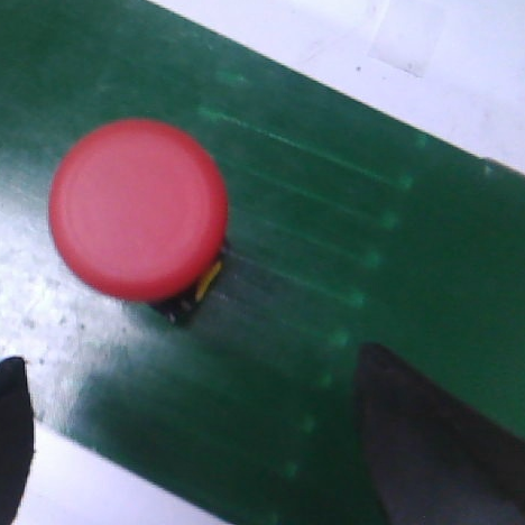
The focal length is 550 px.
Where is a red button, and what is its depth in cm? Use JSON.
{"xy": [138, 194], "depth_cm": 11.2}
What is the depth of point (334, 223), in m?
0.19
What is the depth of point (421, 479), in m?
0.09
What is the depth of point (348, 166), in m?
0.20
